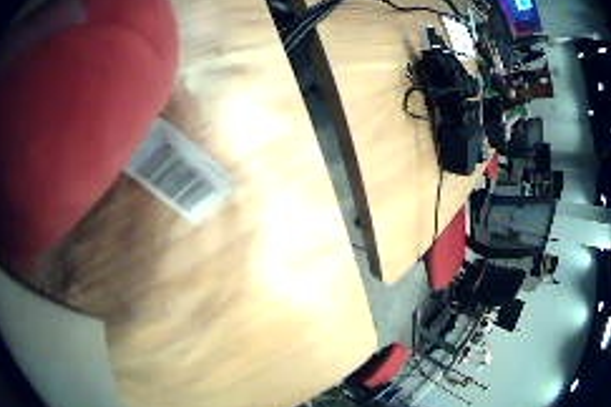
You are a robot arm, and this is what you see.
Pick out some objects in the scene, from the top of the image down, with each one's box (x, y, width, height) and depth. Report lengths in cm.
1. black electronic device: [412, 28, 73, 148], 19.8 cm
2. white barcode tag: [128, 121, 106, 103], 7.6 cm
3. red plush object: [425, 206, 43, 83], 79.6 cm

